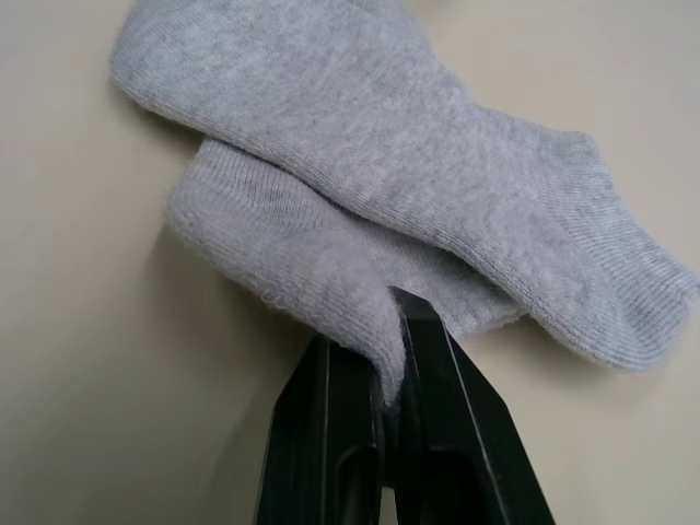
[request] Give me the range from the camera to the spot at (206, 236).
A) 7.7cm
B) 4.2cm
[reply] A
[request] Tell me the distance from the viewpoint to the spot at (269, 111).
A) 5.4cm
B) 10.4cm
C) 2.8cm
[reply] B
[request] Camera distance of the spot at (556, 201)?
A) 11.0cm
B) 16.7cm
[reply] A
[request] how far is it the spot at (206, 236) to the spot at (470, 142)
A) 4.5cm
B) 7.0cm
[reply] B
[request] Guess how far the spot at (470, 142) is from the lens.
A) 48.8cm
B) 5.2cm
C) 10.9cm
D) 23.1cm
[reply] C
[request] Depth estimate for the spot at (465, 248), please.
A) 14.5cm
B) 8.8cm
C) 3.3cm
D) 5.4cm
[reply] B
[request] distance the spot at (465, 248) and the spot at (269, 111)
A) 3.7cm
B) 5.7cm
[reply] B
